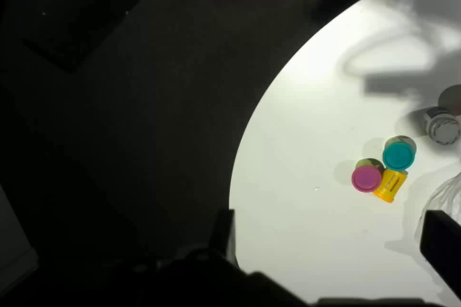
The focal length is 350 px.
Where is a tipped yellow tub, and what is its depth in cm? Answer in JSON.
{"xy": [390, 186], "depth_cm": 62.2}
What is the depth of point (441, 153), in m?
0.621
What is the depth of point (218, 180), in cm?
170.0
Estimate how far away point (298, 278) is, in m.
0.807
